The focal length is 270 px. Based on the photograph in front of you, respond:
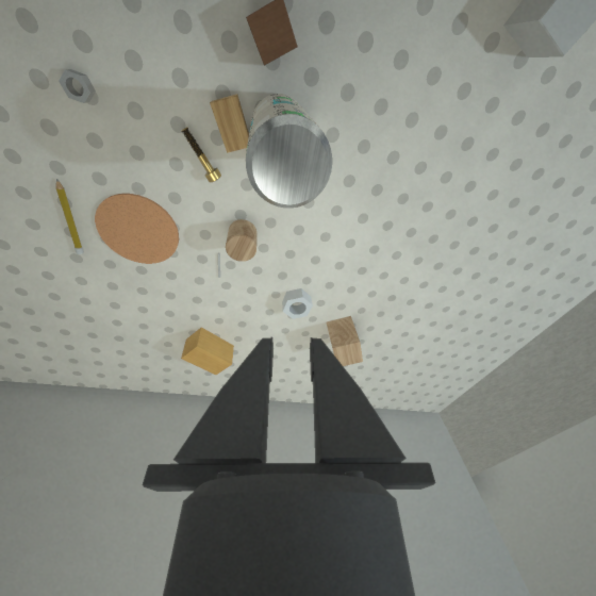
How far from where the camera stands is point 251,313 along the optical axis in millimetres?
422

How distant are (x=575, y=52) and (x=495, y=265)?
0.240m

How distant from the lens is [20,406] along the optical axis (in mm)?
458

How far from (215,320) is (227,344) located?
5.2cm

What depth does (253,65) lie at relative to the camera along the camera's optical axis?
23.4 centimetres

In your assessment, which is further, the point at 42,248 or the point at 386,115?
the point at 42,248

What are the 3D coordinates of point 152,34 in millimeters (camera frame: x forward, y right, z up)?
(215, -114, 207)

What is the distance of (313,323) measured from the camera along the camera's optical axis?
1.476 ft

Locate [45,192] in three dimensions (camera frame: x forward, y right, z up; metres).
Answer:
(0.281, -0.260, 0.109)

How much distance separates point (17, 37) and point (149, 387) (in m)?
0.489

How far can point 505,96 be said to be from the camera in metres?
0.267

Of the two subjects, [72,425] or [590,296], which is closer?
[72,425]

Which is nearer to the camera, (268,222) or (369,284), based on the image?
(268,222)

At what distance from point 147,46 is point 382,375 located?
59.0 centimetres

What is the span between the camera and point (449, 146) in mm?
292

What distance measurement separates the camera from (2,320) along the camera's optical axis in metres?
0.383

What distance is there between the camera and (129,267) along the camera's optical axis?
34.8cm
